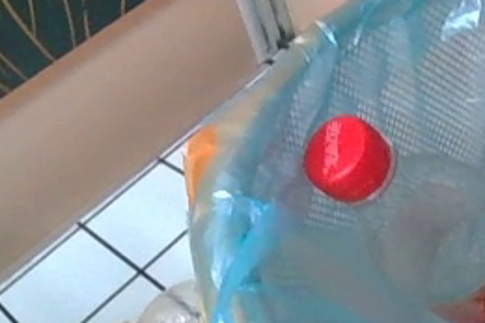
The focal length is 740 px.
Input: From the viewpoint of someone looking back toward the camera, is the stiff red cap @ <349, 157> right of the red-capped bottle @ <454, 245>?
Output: Yes
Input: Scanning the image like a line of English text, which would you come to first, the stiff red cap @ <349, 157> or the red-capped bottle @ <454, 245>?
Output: The stiff red cap
